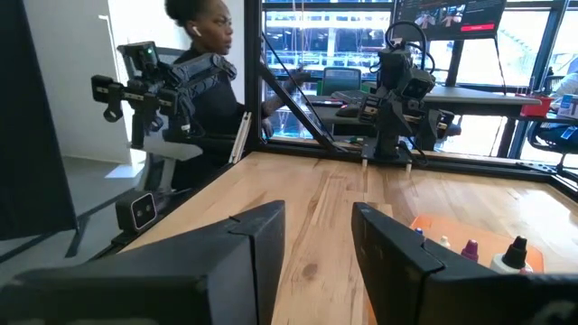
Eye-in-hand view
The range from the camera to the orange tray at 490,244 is three hundred twenty-five millimetres.
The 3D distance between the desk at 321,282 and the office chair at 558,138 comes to three thousand ninety-six millimetres.
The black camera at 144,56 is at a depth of seven hundred fifteen millimetres.
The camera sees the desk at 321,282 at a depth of three hundred thirty-nine millimetres.
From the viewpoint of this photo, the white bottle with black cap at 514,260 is two hundred twenty-six millimetres away.
